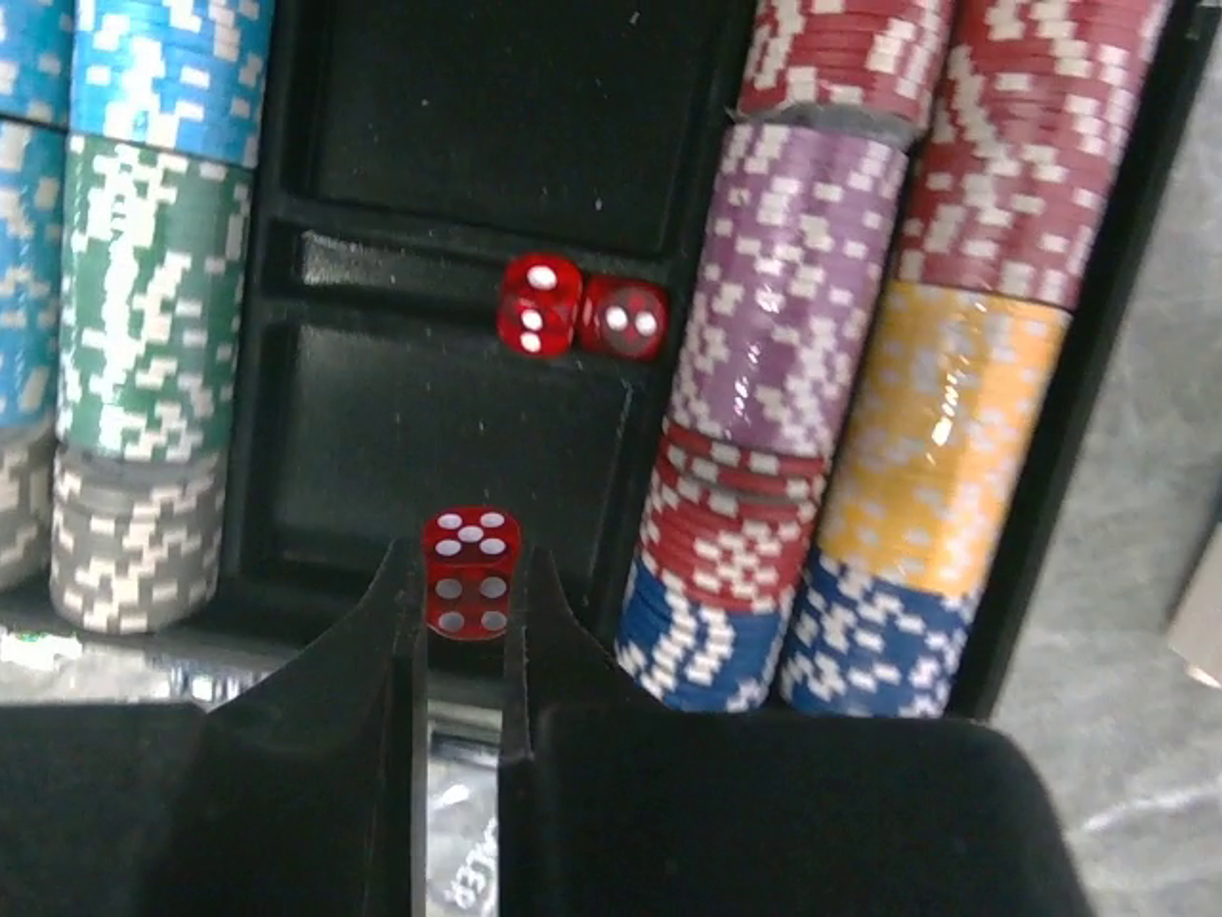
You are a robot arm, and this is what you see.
The width of the red die near 545,285 is 1.7cm.
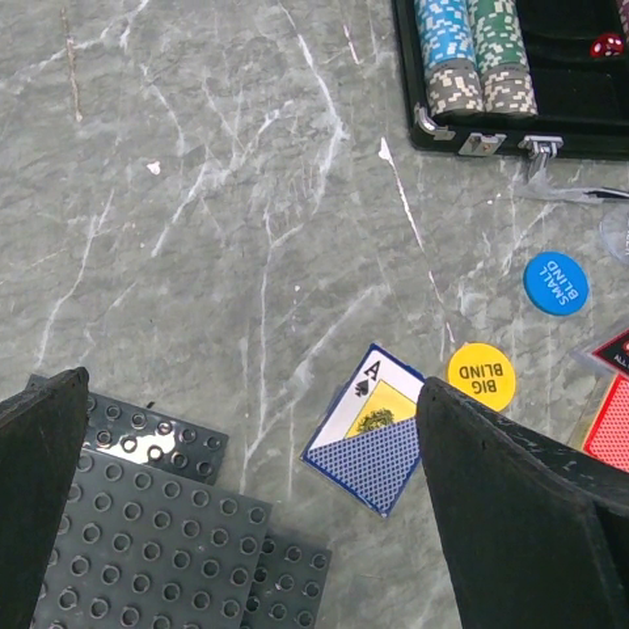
The width of the blue button near 554,278 is 4.9cm.
